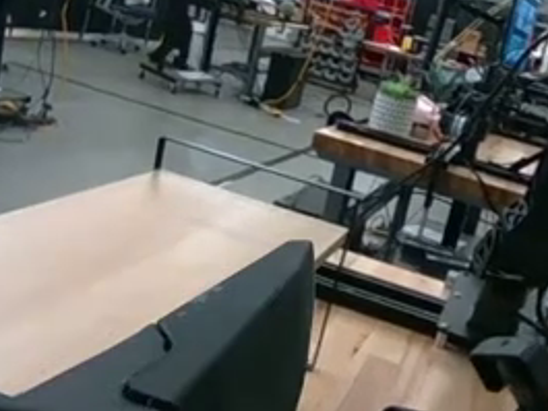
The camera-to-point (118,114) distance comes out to 461.9 centimeters.
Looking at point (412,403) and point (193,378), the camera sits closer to point (193,378).
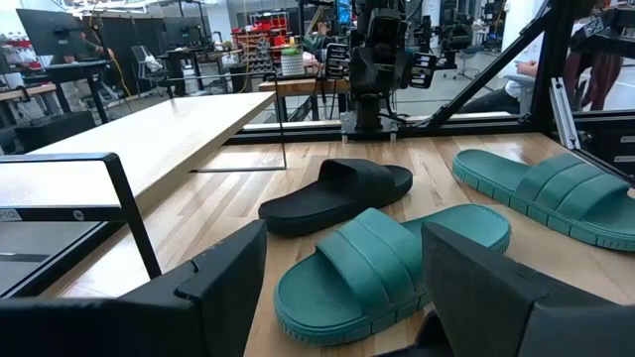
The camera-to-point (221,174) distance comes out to 64.2 centimeters.
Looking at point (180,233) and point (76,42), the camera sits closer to point (180,233).
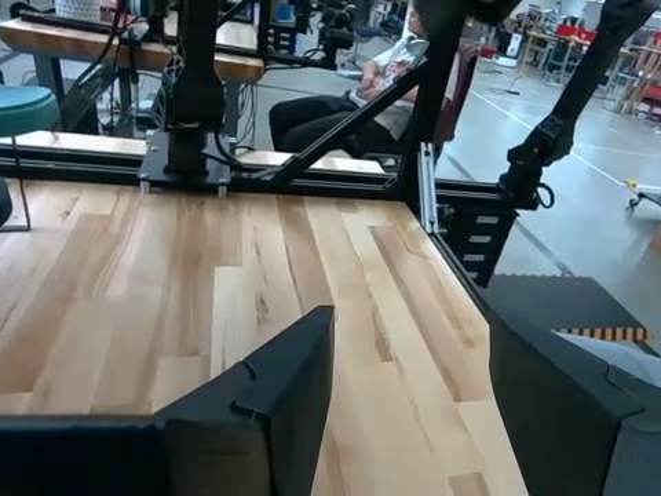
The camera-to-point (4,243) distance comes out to 54.2 centimeters.
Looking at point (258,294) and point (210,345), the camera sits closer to point (210,345).
